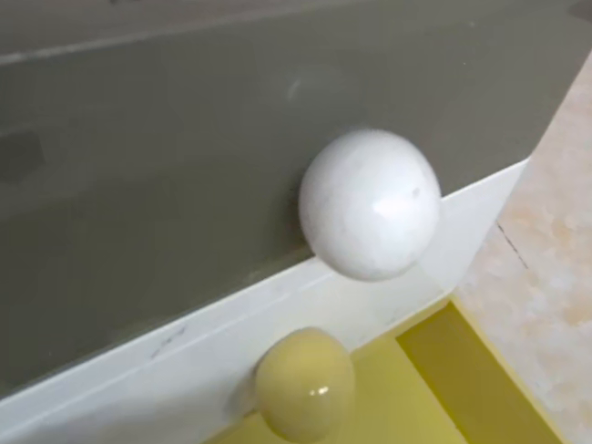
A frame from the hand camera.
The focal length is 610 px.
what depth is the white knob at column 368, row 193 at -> 11.4 centimeters
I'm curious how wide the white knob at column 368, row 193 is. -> 2.7 centimeters
